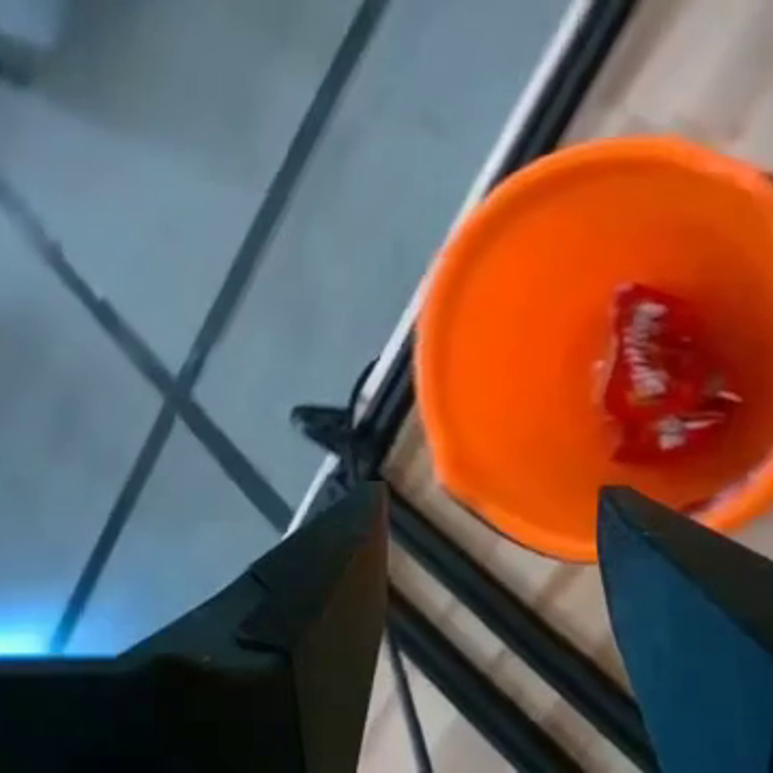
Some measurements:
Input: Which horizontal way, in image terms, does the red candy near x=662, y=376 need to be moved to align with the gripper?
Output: left
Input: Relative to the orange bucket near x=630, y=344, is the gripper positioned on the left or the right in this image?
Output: left
